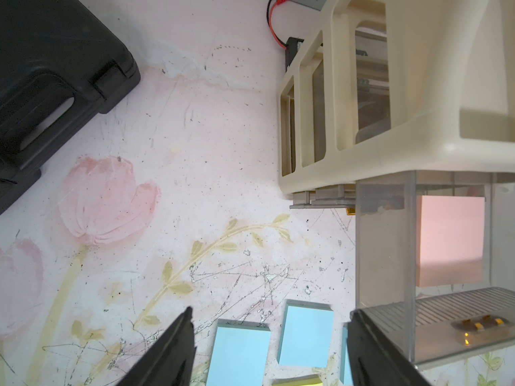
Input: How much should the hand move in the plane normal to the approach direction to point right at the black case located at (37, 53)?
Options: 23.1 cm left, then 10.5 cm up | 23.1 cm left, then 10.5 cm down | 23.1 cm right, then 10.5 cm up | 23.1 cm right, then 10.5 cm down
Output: 23.1 cm left, then 10.5 cm up
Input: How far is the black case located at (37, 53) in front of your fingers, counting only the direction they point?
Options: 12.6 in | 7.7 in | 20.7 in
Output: 7.7 in
